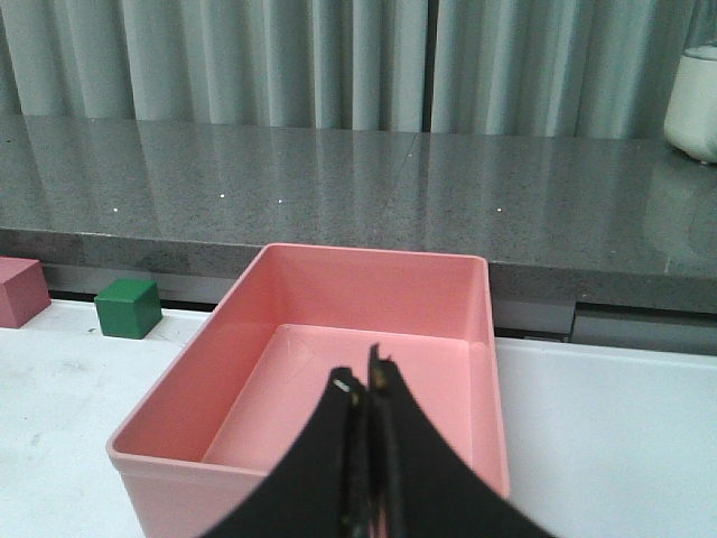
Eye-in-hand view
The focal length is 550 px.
How far is the pink bin near [214, 359] from me, looking through this camera? Report lengths in cm. Use a full sentence. Answer: Along the camera's viewing axis, the pink bin near [214, 359] is 47.0 cm out.
What's the camera's distance to point [419, 44]? Report lengths in cm. Use a full sentence. Answer: Relative to the camera, point [419, 44] sits at a depth of 110.6 cm.
Give me the depth of point [604, 261]. Report lengths in cm. Use a full sentence. Answer: In camera coordinates, point [604, 261] has a depth of 58.8 cm.
